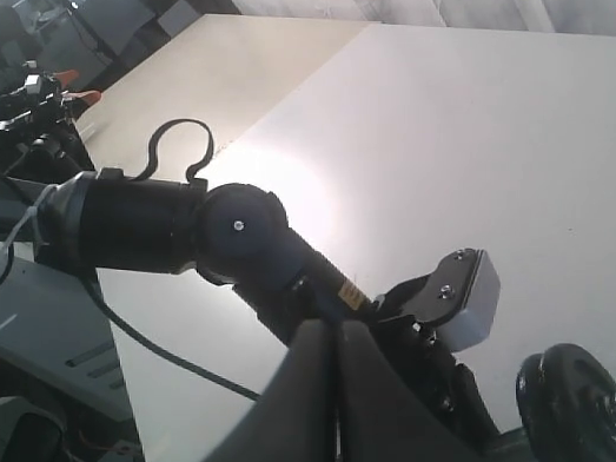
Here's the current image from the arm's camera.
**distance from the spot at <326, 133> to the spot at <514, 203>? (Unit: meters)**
0.436 meters

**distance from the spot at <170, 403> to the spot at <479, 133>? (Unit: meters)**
0.517 meters

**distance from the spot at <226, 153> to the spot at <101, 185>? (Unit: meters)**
0.748 meters

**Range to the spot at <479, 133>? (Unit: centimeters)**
76.3 centimeters

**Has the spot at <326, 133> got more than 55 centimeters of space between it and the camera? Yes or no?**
Yes

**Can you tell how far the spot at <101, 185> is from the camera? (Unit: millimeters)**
428 millimeters

